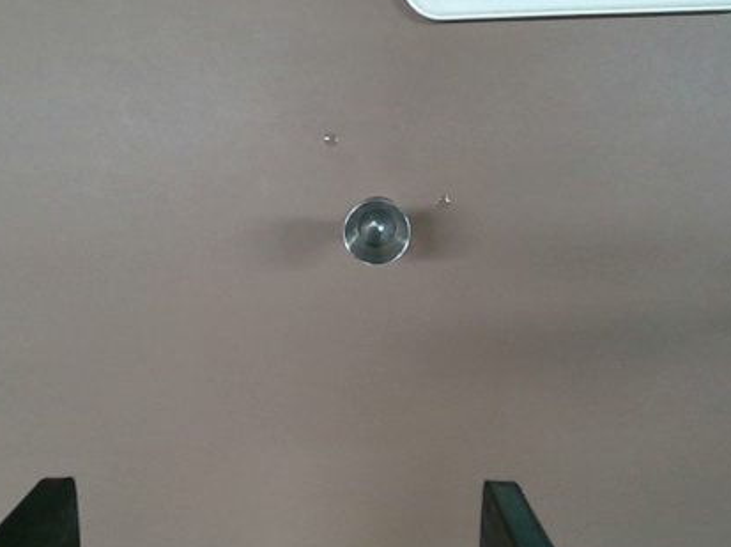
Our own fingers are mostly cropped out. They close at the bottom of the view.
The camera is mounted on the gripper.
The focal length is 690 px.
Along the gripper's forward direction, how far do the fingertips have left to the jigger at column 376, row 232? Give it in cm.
About 43.6 centimetres.
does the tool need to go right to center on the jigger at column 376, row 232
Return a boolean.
True
